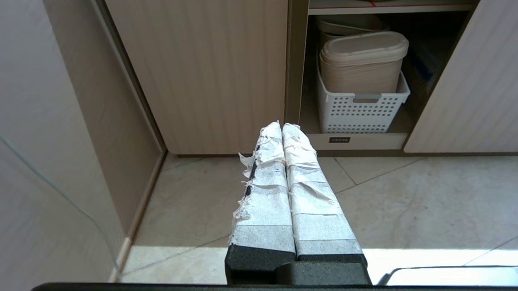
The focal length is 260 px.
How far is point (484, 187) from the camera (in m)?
0.863
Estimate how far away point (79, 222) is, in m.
0.572
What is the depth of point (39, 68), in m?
0.465
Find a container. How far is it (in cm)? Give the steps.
Position in the image: (360, 57)
Edges: (320, 62), (401, 62)
Size in the image = 401 − 320 = 81 px
Physical size ≈ 22.7 cm
Depth = focal length × physical size ÷ size in the image = 260 × 22.7 ÷ 81 = 72.9 cm
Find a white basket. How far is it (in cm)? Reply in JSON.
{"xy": [355, 113], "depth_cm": 85.8}
